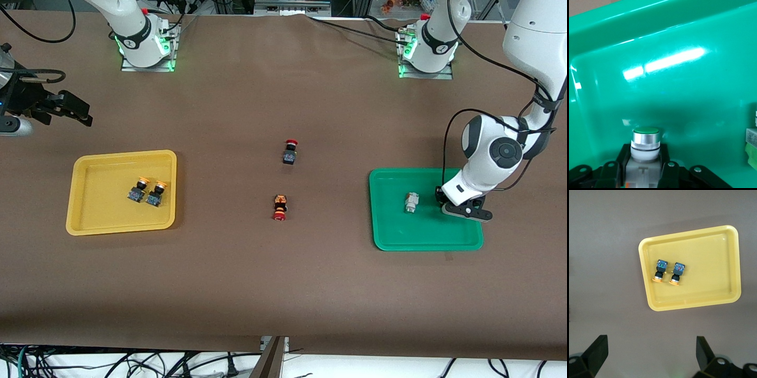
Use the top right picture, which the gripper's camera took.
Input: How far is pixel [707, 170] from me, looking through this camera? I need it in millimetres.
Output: Depth: 111 millimetres.
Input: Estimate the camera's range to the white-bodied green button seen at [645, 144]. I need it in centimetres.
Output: The camera is 13.8 centimetres from the white-bodied green button seen at [645, 144].
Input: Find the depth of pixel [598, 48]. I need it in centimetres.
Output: 15.9 centimetres from the camera.
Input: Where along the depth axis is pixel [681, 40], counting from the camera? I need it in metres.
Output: Roughly 0.158 metres from the viewpoint.
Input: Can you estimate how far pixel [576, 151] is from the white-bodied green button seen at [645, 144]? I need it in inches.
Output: Looks like 2.9 inches.
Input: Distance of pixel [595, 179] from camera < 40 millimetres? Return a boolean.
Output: false
